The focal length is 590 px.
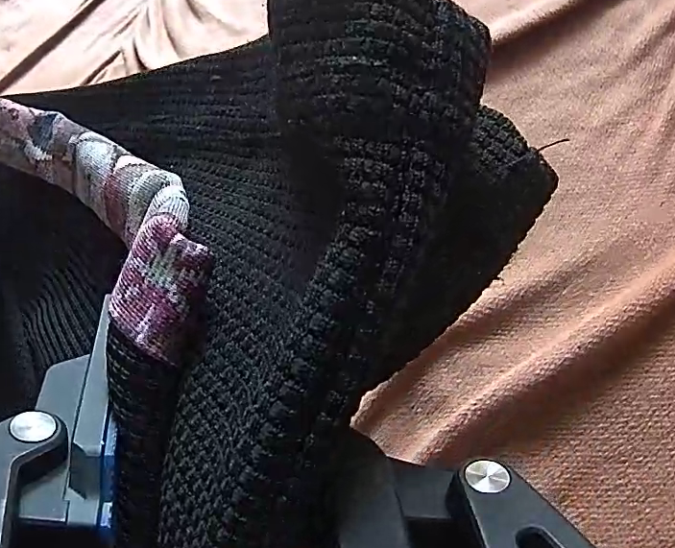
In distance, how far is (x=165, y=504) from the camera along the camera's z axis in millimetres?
83

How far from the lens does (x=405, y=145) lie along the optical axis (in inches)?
3.11

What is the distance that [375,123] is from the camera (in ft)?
0.26

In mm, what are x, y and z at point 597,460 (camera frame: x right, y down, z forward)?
(85, 61, 175)

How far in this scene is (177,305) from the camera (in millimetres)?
93

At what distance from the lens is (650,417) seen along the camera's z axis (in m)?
0.17

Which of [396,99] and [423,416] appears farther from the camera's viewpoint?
[423,416]

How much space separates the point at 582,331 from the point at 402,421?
6.6cm

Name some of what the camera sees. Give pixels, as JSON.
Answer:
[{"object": "floral band", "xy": [118, 187]}]

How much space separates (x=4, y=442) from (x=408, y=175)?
6.7cm

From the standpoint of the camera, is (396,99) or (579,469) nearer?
(396,99)

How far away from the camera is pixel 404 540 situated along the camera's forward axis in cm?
7.0

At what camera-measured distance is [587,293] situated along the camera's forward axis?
200mm

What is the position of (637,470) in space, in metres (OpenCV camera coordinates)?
(0.098, 0.064, 0.168)

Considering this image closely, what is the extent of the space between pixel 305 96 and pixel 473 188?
0.03 metres

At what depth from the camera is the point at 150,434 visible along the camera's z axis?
0.09 metres

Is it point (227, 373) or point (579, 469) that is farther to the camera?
point (579, 469)
